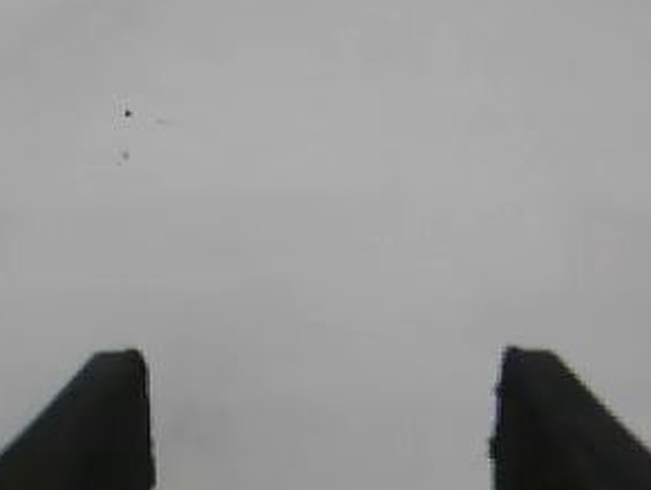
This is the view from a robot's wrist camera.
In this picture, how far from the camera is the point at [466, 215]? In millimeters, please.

roughly 399 mm

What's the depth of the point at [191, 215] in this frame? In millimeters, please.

roughly 403 mm

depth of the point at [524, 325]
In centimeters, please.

roughly 38 cm

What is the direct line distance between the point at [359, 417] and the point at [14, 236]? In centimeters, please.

roughly 14 cm

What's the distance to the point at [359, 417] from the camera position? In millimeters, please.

roughly 362 mm

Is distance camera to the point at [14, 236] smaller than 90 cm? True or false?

true

